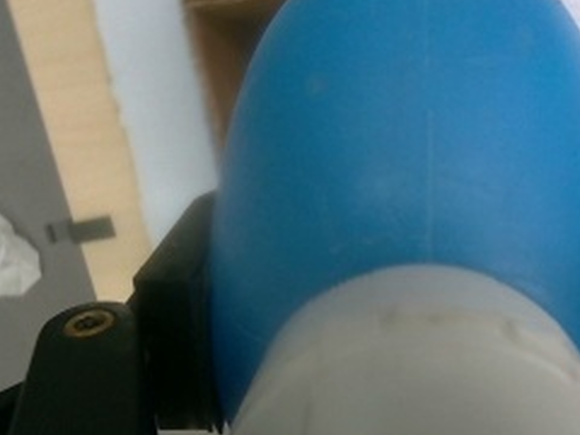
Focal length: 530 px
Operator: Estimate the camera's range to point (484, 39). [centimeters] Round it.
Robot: 7
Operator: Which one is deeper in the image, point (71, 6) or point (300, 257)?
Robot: point (71, 6)
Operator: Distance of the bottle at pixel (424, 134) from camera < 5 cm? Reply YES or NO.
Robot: NO
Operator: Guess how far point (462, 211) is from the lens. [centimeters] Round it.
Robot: 6
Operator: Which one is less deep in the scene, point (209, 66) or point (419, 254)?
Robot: point (419, 254)
